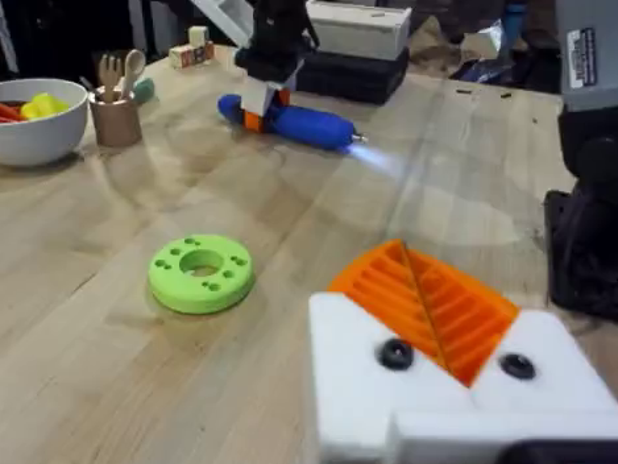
(1) I'd like the distance from the camera to the spot at <438, 66>. Use centimeters.
Solution: About 149.9 cm
(2) Report the depth value at the spot at <142, 256>. Use centimeters.
Solution: About 44.4 cm
(3) Is it the spot at <116, 146> or the spot at <57, 315> that's farther from the camera?
Solution: The spot at <116, 146>
(4) Can you tell how far the spot at <614, 297> is from the camera (centimeters)?
Solution: About 41.3 cm
(5) What is the depth value of the spot at <399, 178> (centimeters)?
Solution: About 59.4 cm
(6) The spot at <496, 53> is less than 90 cm from camera, true?
Solution: Nope
